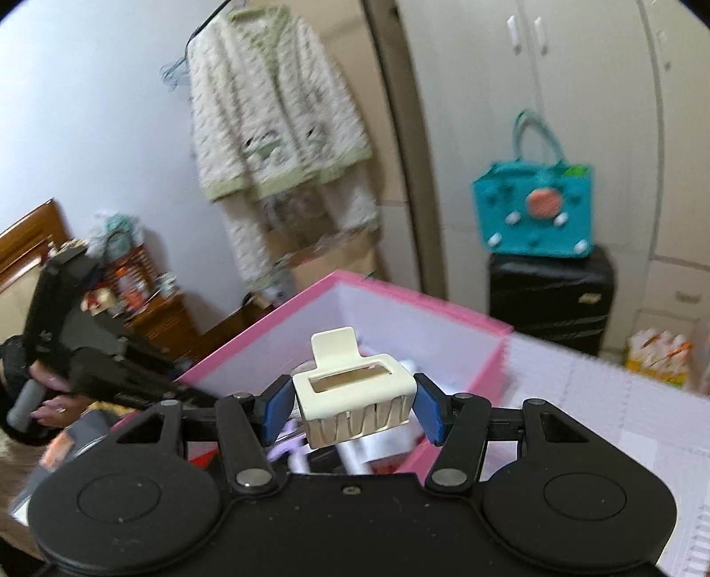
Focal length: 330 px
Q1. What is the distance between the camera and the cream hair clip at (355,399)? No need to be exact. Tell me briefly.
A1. 11cm or so.

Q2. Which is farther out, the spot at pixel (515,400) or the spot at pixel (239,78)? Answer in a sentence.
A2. The spot at pixel (239,78) is more distant.

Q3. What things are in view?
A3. A cream slotted object, a pink-edged white box, a hanging cardigan, a teal bag, a black case, cabinets and a second black gripper device.

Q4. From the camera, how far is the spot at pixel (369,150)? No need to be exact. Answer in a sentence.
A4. It's about 106cm away.

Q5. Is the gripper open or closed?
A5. Closed on a cream object

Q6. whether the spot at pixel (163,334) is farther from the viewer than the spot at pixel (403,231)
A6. No

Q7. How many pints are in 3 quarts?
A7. 6 pints

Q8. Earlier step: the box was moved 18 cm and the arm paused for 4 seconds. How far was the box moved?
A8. 18 cm

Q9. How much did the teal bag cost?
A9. Can't tell from the photo

